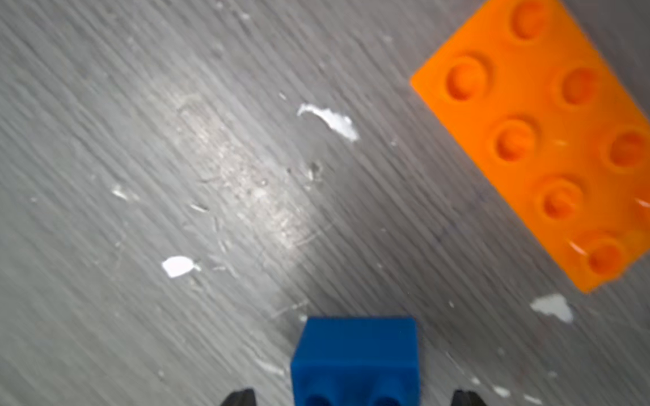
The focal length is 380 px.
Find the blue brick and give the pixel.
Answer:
(356, 404)

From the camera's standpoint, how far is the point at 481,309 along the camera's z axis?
0.099 m

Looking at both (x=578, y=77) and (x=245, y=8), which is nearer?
(x=578, y=77)

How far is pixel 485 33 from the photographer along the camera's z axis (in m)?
0.071

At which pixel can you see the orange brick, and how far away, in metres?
[560,126], 0.072 metres

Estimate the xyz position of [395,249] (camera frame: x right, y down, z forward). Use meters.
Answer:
(0.019, 0.011, 0.100)

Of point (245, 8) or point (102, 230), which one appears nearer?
point (245, 8)

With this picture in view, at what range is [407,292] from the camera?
0.103 metres

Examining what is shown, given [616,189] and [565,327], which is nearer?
[616,189]

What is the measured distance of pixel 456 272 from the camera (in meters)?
0.098

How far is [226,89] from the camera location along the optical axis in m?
0.099

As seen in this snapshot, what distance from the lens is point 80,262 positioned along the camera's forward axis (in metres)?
0.124

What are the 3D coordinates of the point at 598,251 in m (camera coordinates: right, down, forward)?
(0.060, 0.010, 0.077)

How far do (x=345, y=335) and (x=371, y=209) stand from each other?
0.031 metres

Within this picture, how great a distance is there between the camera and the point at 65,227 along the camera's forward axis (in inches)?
4.78

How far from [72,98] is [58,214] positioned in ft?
0.106

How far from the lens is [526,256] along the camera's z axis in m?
0.093

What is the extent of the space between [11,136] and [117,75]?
0.126 ft

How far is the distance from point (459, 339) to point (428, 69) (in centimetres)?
6.9
